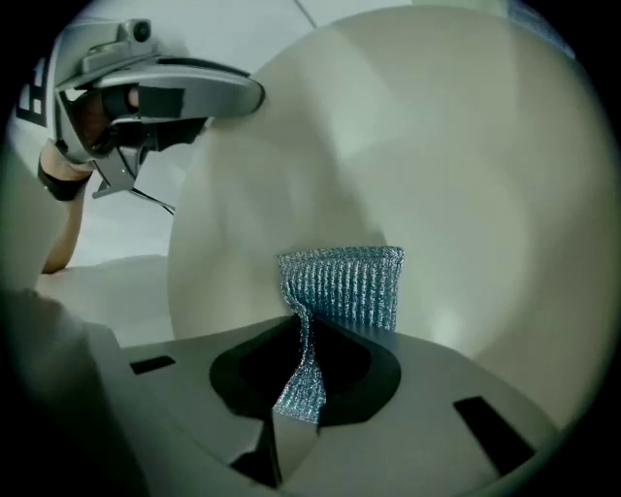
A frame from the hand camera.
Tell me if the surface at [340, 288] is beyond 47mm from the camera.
yes
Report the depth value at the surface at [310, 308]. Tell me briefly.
Roughly 105mm.
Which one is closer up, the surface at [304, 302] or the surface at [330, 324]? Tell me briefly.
The surface at [330, 324] is closer.
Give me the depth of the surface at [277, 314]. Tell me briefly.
119mm or so.
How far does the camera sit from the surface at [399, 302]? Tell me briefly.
Maybe 82mm.
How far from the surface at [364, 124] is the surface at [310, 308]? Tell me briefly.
About 153mm, straight-line.
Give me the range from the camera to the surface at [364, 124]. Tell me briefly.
Its depth is about 96mm.
